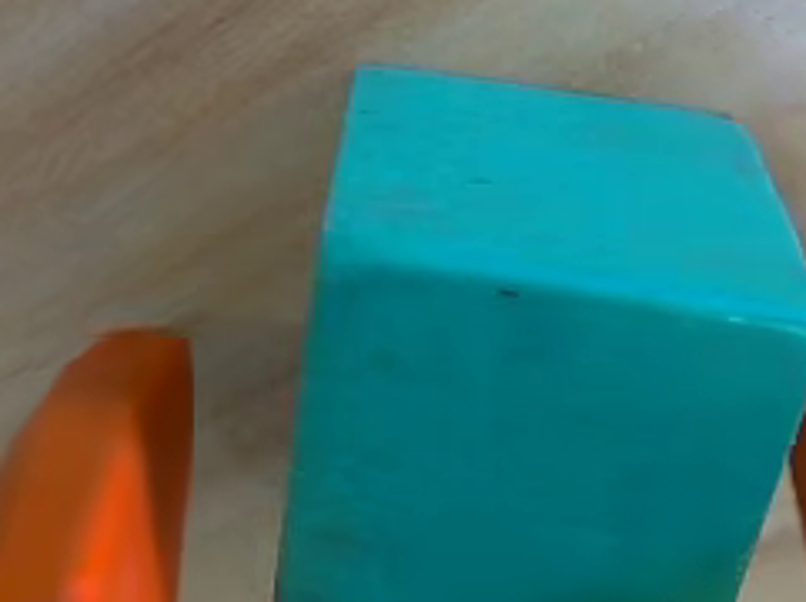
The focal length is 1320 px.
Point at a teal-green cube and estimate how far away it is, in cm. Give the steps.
Location: (566, 332)
Opposite edges: (305, 343), (802, 413)
Span in the image = √((802 − 305)² + (413 − 343)²) = 502 px
True span ≈ 4.0 cm
Depth = focal length × true span ÷ span in the image = 1320 × 4.0 ÷ 502 = 10.5 cm
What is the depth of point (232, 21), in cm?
13.3
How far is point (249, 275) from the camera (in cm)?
14.7
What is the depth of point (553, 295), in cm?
10.0
